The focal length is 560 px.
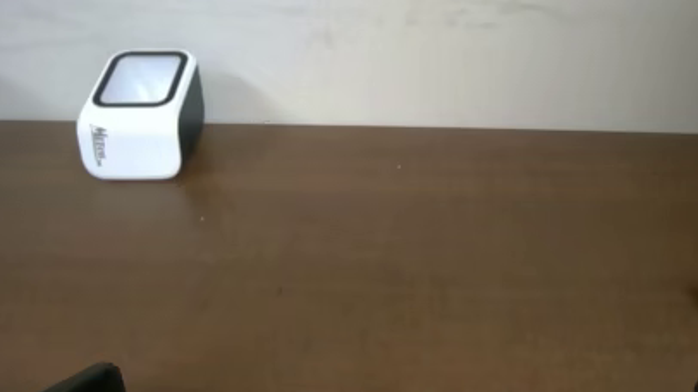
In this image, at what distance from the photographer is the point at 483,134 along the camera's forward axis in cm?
60.1

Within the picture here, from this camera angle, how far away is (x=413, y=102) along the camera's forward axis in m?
0.611

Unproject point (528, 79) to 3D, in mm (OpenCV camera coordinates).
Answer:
(192, -124, 578)

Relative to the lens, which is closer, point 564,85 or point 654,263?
point 654,263

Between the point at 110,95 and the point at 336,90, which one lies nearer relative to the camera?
the point at 110,95

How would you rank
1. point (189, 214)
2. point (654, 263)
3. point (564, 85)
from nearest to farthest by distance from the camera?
point (654, 263), point (189, 214), point (564, 85)

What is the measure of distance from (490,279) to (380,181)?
16.6 centimetres

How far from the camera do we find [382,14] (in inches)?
22.46

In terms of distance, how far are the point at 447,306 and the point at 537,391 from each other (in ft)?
0.270

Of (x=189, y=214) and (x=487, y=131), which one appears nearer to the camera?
(x=189, y=214)

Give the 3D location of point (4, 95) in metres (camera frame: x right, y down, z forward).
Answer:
(-0.389, -0.114, 0.666)

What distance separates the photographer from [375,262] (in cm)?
41.2

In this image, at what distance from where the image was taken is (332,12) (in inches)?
22.76

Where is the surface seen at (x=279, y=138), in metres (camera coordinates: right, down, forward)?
(-0.073, -0.062, 0.608)

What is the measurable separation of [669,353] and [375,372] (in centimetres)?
17.7

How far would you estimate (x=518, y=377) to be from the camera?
311 millimetres

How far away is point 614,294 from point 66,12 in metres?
0.597

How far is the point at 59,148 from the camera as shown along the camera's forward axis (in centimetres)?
60.2

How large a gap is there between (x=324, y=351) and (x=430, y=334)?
6.6cm

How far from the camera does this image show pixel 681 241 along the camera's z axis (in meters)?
0.416

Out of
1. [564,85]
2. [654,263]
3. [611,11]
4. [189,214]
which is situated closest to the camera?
[654,263]

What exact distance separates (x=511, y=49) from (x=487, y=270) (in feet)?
0.905

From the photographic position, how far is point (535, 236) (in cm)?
43.0
